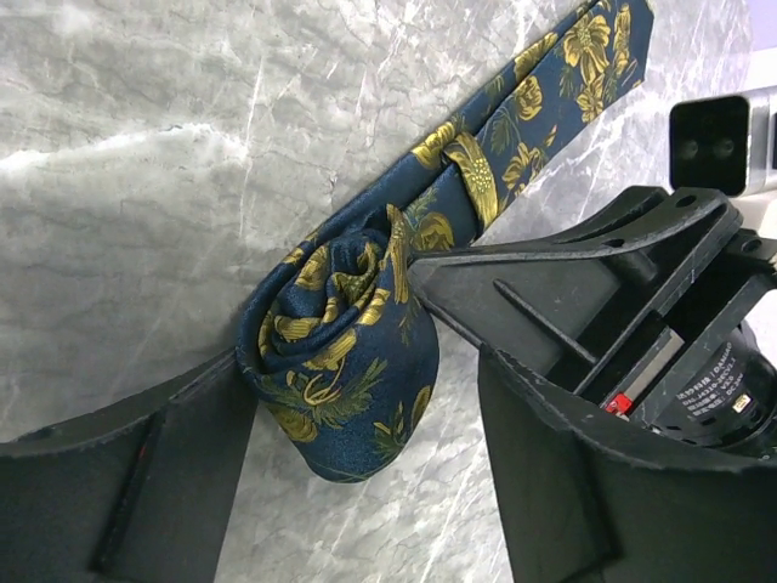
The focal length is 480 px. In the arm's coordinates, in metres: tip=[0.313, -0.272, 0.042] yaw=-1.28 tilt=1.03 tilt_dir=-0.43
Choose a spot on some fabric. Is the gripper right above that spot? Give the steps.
Fabric: pixel (338, 351)
Going straight down, the gripper lands at: (368, 351)
Offset right in the picture: about -0.017 m
Offset up in the picture: about 0.005 m
Picture right, in the arm's axes = (cos(yaw), sin(yaw)) = (cos(-1.28), sin(-1.28)) = (0.287, -0.958)
Picture up, in the arm's axes = (-sin(yaw), cos(yaw)) = (0.958, 0.287)
Move = offset right * picture right + offset up * picture up = -0.017 * (0.287, -0.958) + 0.005 * (0.958, 0.287) = (0.000, 0.018) m
Goal = tip + move = (0.313, -0.272) + (0.000, 0.018) = (0.313, -0.254) m
Length of the move = sqrt(0.000^2 + 0.018^2) = 0.018 m
Lined up (within 0.02 m)? 0.018 < 0.02, so yes
